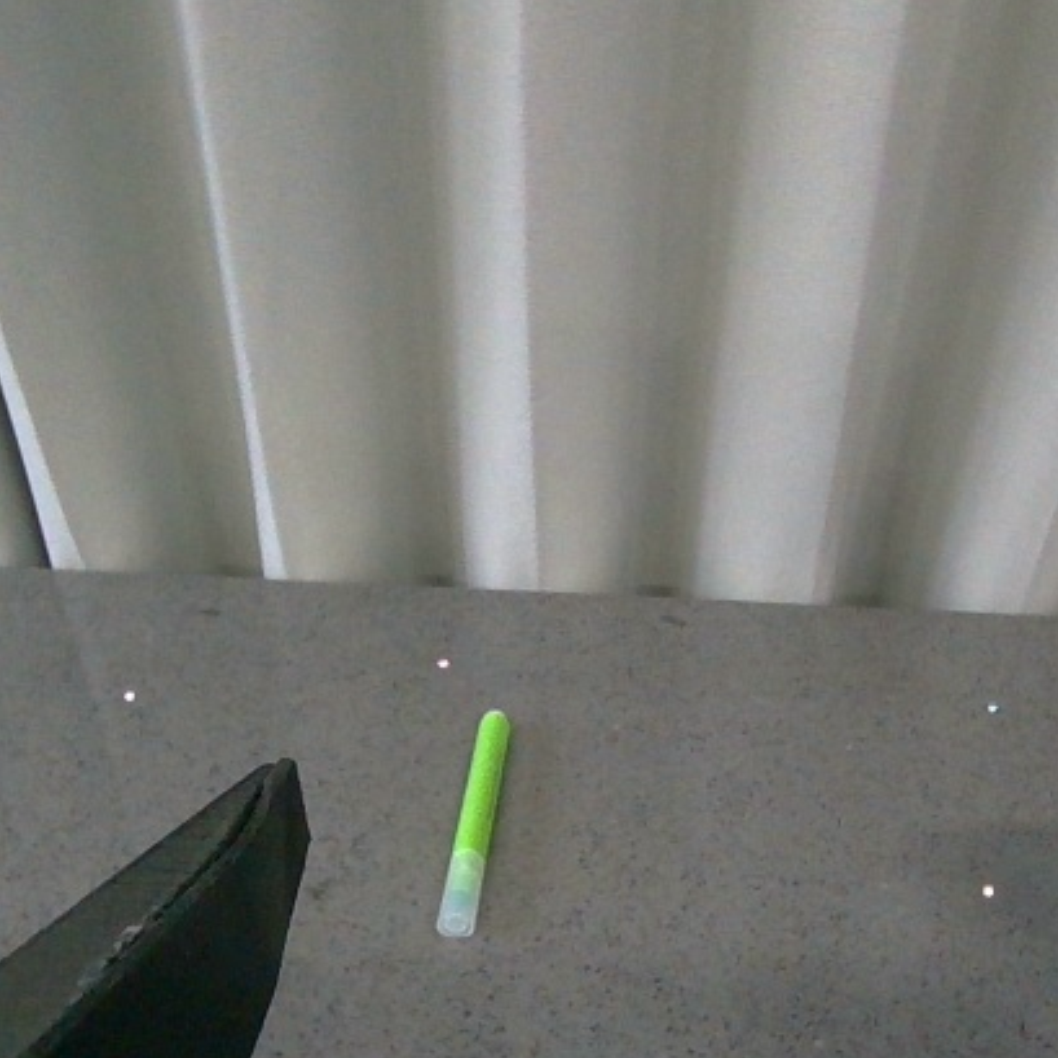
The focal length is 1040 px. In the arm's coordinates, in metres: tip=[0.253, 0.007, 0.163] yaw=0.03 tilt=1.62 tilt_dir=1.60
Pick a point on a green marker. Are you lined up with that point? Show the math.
Green marker: pixel (469, 826)
Spot straight below the gripper: below the picture
Offset right in the picture ≈ -0.067 m
Offset up in the picture ≈ 0.286 m
Picture right, in the arm's axes = (cos(yaw), sin(yaw)) = (cos(0.03), sin(0.03)) = (1.000, 0.030)
Picture up, in the arm's axes = (-sin(yaw), cos(yaw)) = (-0.030, 1.000)
Move = offset right × picture right + offset up × picture up = -0.067 × (1.000, 0.030) + 0.286 × (-0.030, 1.000) = (-0.076, 0.284) m
Target = tip + move = (0.253, 0.007) + (-0.076, 0.284) = (0.177, 0.291) m
Length of the move = √((-0.076)² + 0.284²) = 0.294 m
Lined up (within 0.02 m)? 0.294 ≥ 0.02, so no
